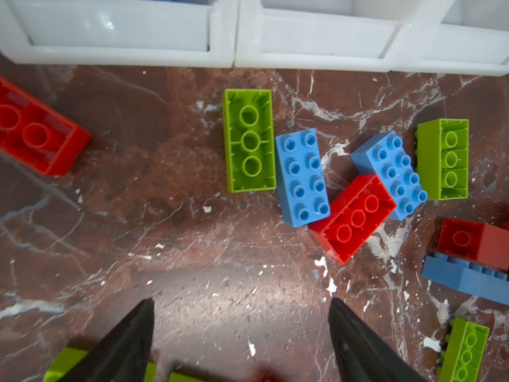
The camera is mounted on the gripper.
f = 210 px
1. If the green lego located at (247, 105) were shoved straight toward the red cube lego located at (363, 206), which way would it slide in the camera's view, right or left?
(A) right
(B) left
(A) right
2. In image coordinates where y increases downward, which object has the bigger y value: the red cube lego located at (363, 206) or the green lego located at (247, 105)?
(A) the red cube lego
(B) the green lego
(A) the red cube lego
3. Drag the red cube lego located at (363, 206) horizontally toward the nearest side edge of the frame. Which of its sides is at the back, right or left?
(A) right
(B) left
(B) left
